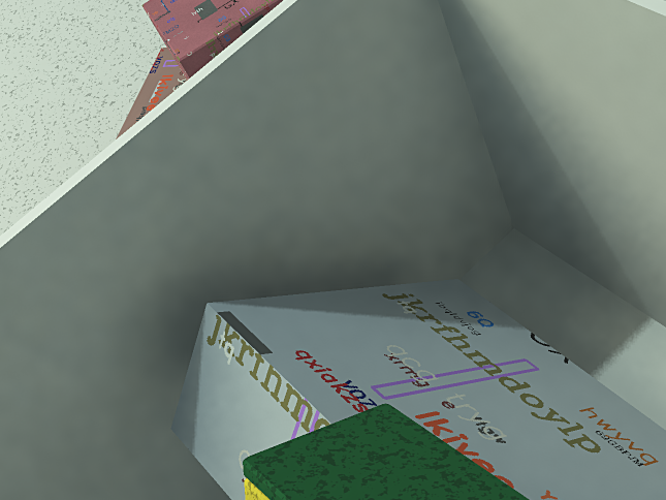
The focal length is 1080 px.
Q1. I need to know which is nearer the camera, pixel (x=392, y=498) or pixel (x=434, y=135).
A1. pixel (x=392, y=498)

Q2. Tell me the distance between the camera and pixel (x=380, y=112).
A2. 19.1 in

Q3. What's the distance between pixel (x=636, y=341) and pixel (x=380, y=112)?
A3. 6.8 in

Q4. I want to know how far pixel (x=375, y=219) is from the camera.
A4. 20.5 in

Q5. 44 in — is pixel (x=646, y=229) closer than that to the camera?
A5. yes

Q6. How far from pixel (x=434, y=135) is pixel (x=622, y=417)?
A6. 6.2 in

